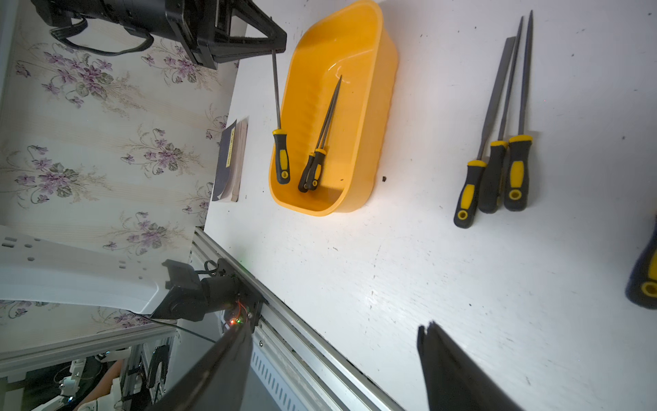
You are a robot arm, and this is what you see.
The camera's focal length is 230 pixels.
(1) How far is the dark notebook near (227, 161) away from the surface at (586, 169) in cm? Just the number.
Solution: 59.0
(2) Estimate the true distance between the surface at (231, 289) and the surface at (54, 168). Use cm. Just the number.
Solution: 44.2
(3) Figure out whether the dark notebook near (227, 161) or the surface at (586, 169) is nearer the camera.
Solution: surface at (586, 169)
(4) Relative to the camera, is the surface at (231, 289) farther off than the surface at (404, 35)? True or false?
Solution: true
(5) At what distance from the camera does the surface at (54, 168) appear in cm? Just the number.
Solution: 48.0
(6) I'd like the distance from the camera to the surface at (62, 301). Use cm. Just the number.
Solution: 28.9
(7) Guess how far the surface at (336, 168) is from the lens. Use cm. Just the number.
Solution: 34.3
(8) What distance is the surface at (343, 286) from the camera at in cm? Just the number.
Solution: 31.1
